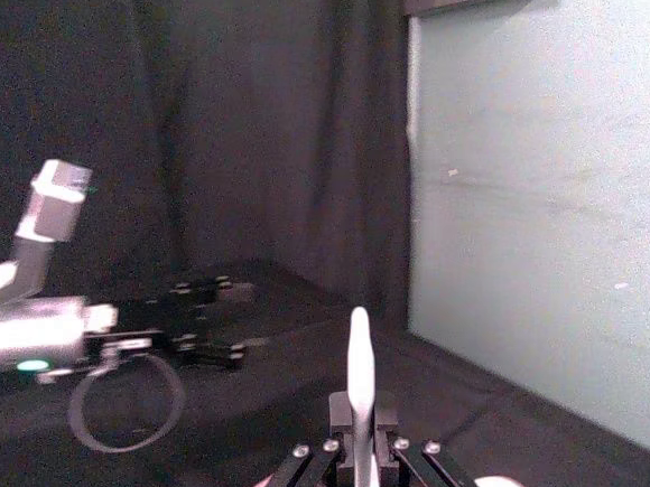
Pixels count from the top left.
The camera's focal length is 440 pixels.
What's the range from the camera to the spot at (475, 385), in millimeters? 489 millimeters.
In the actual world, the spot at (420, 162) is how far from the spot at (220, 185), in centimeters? 41.2 centimeters.
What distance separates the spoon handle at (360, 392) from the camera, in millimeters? 142 millimeters.
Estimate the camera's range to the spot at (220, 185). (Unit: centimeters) 85.6 centimeters.
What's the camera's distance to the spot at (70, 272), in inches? 30.5 inches.
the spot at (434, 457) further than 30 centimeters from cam No.
